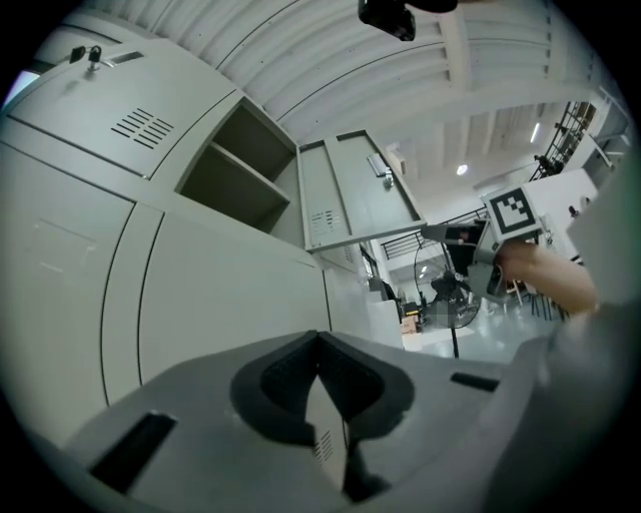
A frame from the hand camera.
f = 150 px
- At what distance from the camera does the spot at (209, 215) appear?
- 152 mm
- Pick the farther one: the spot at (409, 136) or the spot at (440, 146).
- the spot at (440, 146)
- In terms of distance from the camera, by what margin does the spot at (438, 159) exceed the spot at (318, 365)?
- 3708 mm
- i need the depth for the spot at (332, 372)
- 85 mm
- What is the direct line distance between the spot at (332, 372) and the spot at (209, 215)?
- 197 mm
